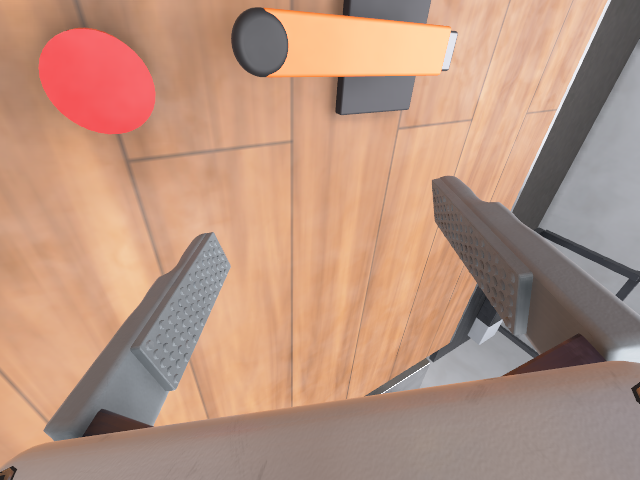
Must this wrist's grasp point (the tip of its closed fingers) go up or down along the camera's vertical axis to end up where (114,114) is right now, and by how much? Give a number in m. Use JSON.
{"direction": "up", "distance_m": 0.056}

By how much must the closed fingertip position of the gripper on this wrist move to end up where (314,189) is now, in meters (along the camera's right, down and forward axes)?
(-0.007, -0.042, 0.143)

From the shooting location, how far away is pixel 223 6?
18.2 centimetres

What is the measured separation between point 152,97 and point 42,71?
42 millimetres

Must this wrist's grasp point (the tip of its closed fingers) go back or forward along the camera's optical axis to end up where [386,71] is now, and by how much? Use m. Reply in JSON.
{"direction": "forward", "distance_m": 0.038}

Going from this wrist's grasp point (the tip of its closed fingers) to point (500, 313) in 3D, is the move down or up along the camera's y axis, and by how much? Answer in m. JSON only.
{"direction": "down", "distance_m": 0.028}

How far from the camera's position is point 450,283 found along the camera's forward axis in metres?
0.576

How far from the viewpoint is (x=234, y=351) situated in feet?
1.143

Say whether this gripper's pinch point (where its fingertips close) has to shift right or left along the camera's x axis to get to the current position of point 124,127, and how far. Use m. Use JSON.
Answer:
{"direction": "left", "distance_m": 0.101}

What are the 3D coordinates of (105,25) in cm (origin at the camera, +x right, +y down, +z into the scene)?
(-11.4, -11.4, 16.0)

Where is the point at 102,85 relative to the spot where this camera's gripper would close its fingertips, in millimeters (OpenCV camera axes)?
(-103, -66, -4)

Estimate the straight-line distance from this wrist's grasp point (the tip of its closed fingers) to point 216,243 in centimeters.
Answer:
5.2

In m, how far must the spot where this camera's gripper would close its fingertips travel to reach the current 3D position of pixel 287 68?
0.083

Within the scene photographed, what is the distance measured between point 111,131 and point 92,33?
41mm

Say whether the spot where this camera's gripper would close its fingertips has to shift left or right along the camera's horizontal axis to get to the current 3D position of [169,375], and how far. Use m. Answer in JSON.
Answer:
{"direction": "left", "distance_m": 0.050}

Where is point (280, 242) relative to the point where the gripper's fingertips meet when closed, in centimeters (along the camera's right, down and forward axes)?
(-4.1, 0.9, 15.5)

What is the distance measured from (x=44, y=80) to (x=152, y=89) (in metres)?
0.042

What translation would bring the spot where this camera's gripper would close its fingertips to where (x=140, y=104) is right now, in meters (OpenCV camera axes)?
(-0.092, -0.062, 0.007)

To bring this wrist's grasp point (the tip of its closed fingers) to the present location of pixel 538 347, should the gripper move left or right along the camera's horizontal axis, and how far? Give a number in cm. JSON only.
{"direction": "right", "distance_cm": 5.6}

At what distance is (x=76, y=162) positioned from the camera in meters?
0.183
